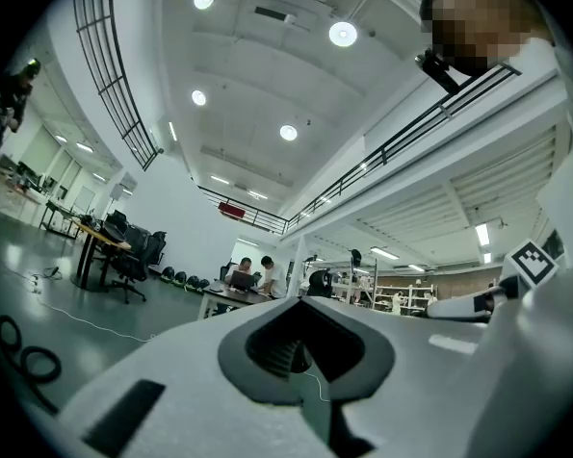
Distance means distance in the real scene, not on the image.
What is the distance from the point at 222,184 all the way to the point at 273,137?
16.377 feet

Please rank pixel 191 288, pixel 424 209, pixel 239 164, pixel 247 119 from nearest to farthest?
pixel 424 209, pixel 191 288, pixel 247 119, pixel 239 164

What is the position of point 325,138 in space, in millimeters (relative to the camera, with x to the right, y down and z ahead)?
(1346, -3191, 4467)

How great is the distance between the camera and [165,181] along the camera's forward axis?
365.3 cm

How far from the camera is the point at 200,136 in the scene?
5451mm

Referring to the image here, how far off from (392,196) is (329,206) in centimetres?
138.3

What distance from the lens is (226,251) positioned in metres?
4.109

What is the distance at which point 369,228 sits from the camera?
3.015m

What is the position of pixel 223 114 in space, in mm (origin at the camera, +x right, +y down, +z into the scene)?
(-2375, -4211, 4366)

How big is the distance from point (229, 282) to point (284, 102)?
16.588 ft

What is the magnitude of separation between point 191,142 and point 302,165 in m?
5.453

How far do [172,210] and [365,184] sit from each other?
476.8 centimetres

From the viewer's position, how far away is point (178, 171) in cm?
389.2

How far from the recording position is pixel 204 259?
3752mm

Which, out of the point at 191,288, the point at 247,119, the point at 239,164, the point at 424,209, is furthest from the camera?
the point at 239,164

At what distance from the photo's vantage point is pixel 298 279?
11.702 feet

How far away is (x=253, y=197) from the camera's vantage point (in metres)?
9.146

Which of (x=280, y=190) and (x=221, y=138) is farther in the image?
(x=280, y=190)

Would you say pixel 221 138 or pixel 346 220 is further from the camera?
pixel 221 138

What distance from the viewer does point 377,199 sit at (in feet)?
6.093

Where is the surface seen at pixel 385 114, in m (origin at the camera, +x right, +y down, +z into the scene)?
(2.279, -2.689, 2.422)

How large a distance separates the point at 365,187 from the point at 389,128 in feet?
5.838

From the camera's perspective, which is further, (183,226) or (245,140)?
(245,140)
